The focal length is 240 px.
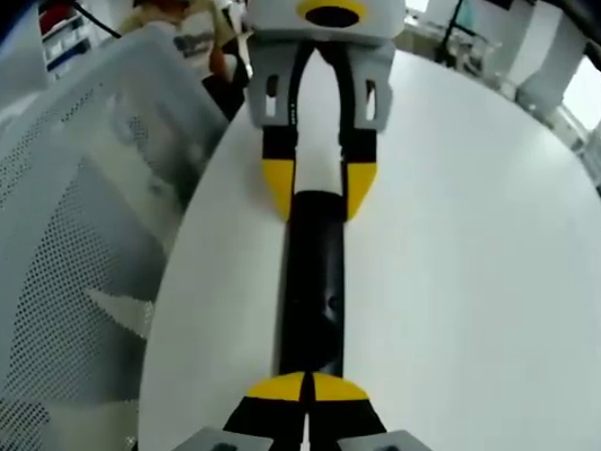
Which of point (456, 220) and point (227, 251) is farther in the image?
point (456, 220)

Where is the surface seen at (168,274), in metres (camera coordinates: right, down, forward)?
(-0.100, 0.034, 0.160)

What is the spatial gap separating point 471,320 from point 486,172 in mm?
203

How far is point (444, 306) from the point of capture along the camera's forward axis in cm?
15.1

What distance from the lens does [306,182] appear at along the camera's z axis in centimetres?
20.5

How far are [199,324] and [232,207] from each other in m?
0.096

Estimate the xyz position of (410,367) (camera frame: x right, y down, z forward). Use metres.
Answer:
(0.076, 0.095, 0.129)

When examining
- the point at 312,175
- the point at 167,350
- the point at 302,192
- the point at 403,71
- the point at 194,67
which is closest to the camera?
the point at 167,350

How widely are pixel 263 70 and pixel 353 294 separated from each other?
0.162 meters

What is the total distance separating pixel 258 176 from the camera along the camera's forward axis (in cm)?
20.7

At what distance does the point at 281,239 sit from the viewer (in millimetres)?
177

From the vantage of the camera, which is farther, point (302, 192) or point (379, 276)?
point (302, 192)

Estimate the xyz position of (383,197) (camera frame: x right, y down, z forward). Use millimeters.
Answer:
(72, -26, 201)

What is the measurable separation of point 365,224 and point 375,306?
66 millimetres

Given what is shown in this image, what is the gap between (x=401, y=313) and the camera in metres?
0.149

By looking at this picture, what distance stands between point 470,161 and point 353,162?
204mm

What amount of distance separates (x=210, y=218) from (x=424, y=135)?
262 mm

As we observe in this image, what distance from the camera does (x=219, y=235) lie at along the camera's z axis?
0.177 metres

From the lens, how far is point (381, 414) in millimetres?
113

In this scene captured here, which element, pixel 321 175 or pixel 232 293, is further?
pixel 321 175

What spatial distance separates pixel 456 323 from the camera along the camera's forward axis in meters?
0.144

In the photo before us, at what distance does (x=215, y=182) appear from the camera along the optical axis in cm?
20.4

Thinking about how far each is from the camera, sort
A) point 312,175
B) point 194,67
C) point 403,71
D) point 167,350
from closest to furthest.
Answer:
point 167,350 → point 312,175 → point 403,71 → point 194,67
